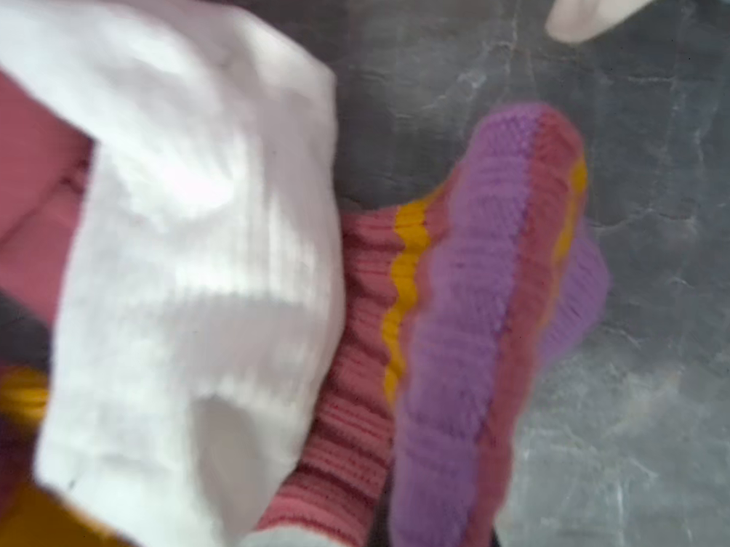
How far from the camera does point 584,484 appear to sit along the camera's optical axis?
5.57 inches

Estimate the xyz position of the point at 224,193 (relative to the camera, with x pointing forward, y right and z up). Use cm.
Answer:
(11.3, -3.1, 1.7)

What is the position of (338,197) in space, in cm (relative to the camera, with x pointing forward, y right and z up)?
(14.0, -0.7, 2.1)

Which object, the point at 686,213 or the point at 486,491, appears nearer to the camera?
the point at 486,491

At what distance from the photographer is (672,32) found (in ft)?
0.375

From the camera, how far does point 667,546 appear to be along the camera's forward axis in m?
0.140

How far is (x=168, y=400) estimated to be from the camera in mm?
108

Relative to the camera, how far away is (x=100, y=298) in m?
0.114

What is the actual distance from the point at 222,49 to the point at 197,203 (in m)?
0.037

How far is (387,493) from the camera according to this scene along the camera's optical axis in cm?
8.4

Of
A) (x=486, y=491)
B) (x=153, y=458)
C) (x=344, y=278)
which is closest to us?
(x=486, y=491)

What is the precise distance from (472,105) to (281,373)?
0.080m

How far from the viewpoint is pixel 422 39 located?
127 millimetres

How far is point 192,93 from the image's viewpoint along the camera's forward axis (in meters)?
0.113

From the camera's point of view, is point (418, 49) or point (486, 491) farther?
point (418, 49)

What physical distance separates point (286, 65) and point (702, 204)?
4.53 inches

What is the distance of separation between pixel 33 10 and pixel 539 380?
0.147m

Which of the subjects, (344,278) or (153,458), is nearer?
(153,458)

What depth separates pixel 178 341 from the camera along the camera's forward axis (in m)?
0.110

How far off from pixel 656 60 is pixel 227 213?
11.5 centimetres

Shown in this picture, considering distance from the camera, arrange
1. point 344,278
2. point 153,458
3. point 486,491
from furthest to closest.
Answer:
point 344,278 → point 153,458 → point 486,491

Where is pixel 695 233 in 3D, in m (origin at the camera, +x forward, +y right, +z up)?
(0.123, 0.090, 0.010)

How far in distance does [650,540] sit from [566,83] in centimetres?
12.3
